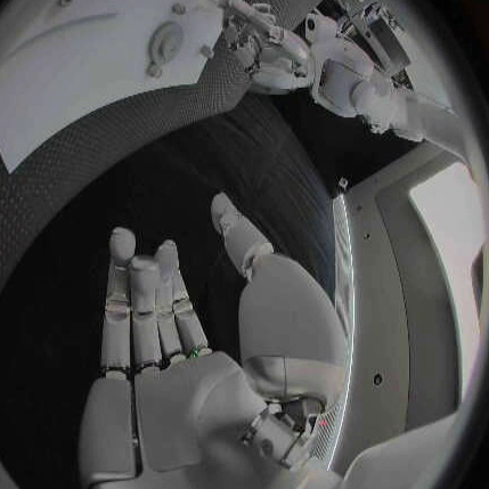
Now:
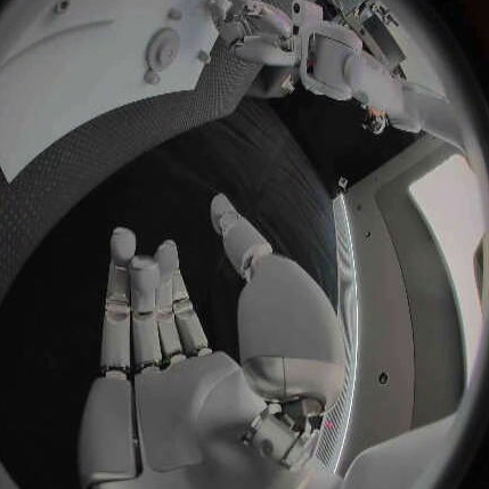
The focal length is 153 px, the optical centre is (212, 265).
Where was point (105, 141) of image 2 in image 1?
[106, 134]
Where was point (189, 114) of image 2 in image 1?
[191, 108]
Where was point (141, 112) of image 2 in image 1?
[143, 105]
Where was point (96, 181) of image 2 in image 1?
[96, 173]
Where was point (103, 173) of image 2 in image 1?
[103, 165]
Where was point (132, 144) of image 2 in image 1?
[133, 136]
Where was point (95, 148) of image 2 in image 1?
[95, 140]
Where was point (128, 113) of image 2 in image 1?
[129, 106]
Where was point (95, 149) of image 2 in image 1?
[95, 141]
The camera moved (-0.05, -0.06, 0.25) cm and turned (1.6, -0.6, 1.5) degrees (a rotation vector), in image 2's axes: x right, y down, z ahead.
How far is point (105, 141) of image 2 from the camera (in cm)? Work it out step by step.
In image 1: (106, 134)
Lens distortion: too large to triangulate
Depth ≈ 19.1 cm
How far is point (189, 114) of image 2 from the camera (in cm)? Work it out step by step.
In image 1: (191, 108)
Lens distortion: too large to triangulate
Depth ≈ 35.9 cm
